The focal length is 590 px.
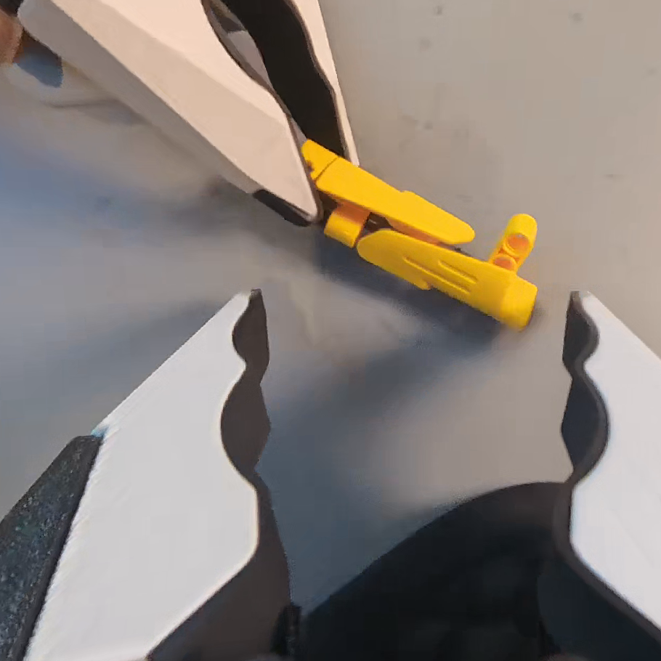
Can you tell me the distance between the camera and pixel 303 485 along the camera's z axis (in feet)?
0.528

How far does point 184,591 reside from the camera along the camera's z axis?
2.73 inches

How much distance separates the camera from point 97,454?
91 millimetres

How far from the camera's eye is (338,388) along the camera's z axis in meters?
0.161

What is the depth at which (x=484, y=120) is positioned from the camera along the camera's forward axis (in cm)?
16.0

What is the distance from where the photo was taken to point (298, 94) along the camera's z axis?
5.68 inches

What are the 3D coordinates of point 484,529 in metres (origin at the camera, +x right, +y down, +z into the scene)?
(0.040, 0.050, 0.141)

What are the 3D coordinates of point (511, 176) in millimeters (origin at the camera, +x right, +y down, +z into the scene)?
(51, -43, 157)

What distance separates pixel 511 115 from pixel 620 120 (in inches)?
1.20

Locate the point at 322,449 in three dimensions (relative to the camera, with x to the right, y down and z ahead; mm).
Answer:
(-1, 33, 161)

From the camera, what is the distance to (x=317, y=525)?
0.523 feet

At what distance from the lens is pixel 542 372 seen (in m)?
0.152

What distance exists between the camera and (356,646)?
0.452 feet
